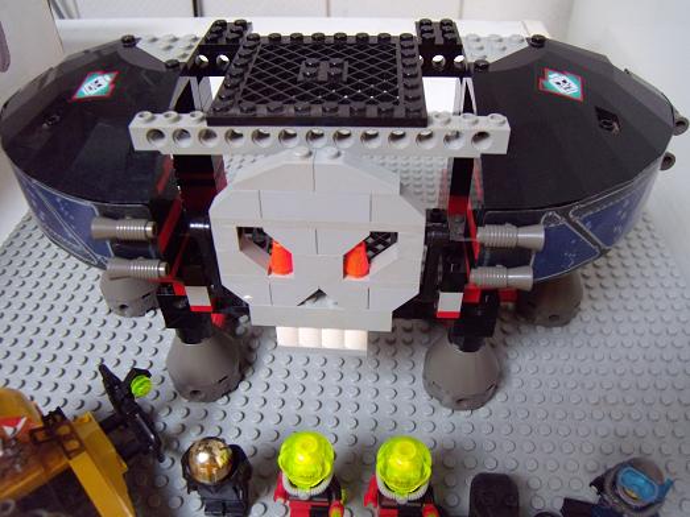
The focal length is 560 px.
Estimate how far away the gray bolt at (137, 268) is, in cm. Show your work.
Edges: (106, 266), (168, 271)
Real size ~ 2.0 cm
Size in pixels = sqrt((168 - 106)**2 + (271 - 266)**2) = 62 px
Depth = focal length * real size / size in pixels = 560 * 2.0 / 62 = 18.1 cm
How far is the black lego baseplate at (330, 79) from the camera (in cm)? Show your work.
Edges: (210, 104), (426, 105)
Real size ~ 7.1 cm
Size in pixels = sqrt((426 - 210)**2 + (105 - 104)**2) = 216 px
Depth = focal length * real size / size in pixels = 560 * 7.1 / 216 = 18.4 cm
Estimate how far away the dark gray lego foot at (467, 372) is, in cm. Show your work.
Edges: (422, 372), (502, 372)
Real size ~ 3.4 cm
Size in pixels = 502 - 422 = 80 px
Depth = focal length * real size / size in pixels = 560 * 3.4 / 80 = 23.8 cm
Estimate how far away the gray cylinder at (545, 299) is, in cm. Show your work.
Edges: (517, 299), (582, 299)
Real size ~ 3.2 cm
Size in pixels = 582 - 517 = 65 px
Depth = focal length * real size / size in pixels = 560 * 3.2 / 65 = 27.6 cm
